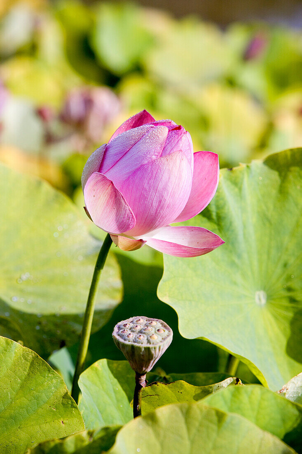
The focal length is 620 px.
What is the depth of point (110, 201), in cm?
69.4
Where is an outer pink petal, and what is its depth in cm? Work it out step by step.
Location: (158, 192)
Opposite edges: (129, 235), (183, 154)
Size in pixels = √((183 − 129)² + (235 − 154)²) = 97 px
True size ≈ 11.2 cm
Distance from the camera = focal length × true size ÷ size in pixels = 620 × 11.2 ÷ 97 = 71.6 cm
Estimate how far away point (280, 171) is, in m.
0.97
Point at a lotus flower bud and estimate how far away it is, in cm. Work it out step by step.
Location: (151, 186)
Opposite edges: (95, 116), (200, 254)
Size in pixels = √((200 − 95)² + (254 − 116)²) = 173 px
True size ≈ 20.3 cm
Distance from the camera = focal length × true size ÷ size in pixels = 620 × 20.3 ÷ 173 = 72.8 cm
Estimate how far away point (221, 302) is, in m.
0.90
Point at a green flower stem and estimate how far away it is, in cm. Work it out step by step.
Location: (89, 316)
Opposite edges: (75, 400), (108, 233)
Size in pixels = √((108 − 75)² + (400 − 233)²) = 170 px
True size ≈ 21.4 cm
Distance from the camera = focal length × true size ÷ size in pixels = 620 × 21.4 ÷ 170 = 78.0 cm
